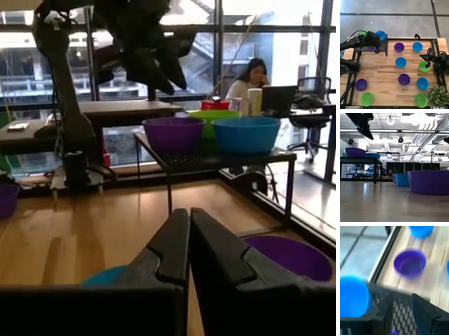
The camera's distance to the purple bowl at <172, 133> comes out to 52 centimetres.
